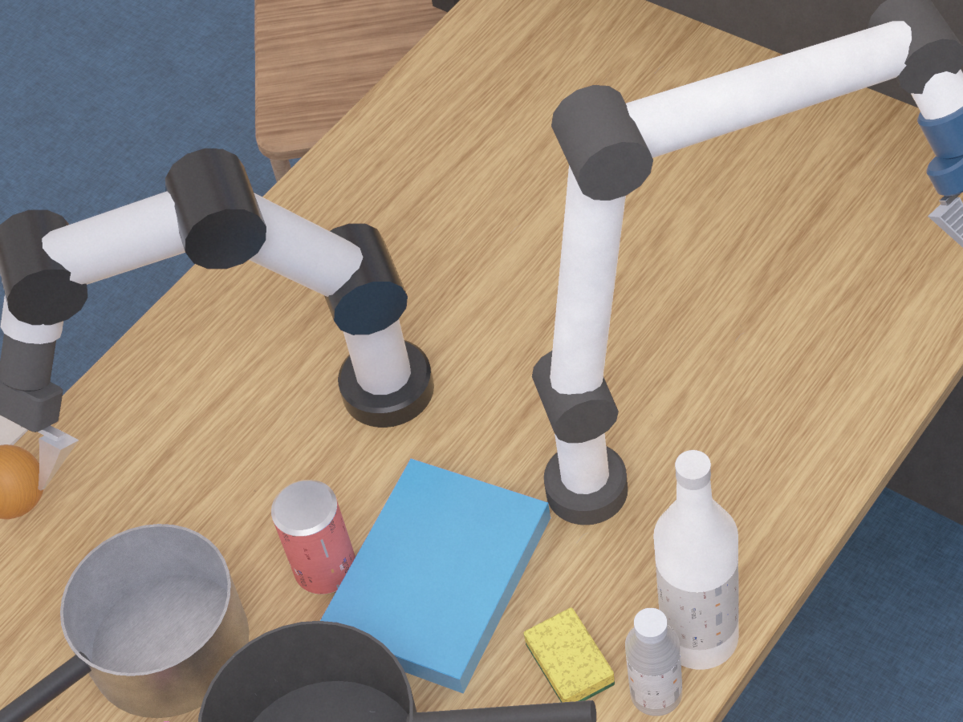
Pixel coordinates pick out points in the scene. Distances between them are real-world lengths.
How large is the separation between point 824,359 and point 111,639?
813 mm

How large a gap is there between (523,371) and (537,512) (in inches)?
8.19

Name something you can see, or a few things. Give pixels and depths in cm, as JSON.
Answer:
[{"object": "bottle", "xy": [653, 663], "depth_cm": 165.9}, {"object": "box", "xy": [440, 570], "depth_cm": 182.8}]

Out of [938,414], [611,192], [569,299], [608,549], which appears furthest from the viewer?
[938,414]

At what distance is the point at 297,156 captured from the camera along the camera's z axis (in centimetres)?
279.0

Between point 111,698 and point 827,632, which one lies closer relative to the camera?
point 111,698

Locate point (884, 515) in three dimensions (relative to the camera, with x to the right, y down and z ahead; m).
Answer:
(0.622, 0.238, 2.792)

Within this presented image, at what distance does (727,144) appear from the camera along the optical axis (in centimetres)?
217.9

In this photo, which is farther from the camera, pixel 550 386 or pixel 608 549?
pixel 608 549

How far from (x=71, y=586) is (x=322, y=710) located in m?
0.278

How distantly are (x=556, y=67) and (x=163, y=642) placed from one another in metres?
0.899

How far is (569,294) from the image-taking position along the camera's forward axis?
1.623 meters

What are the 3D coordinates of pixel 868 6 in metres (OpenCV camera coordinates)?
(0.451, -0.413, 2.111)

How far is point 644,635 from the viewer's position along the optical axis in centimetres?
163.7

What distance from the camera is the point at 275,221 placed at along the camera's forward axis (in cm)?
173.5

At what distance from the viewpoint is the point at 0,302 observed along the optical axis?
3272 mm

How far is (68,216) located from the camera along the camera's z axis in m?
3.383

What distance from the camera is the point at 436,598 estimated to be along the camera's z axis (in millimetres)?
1808
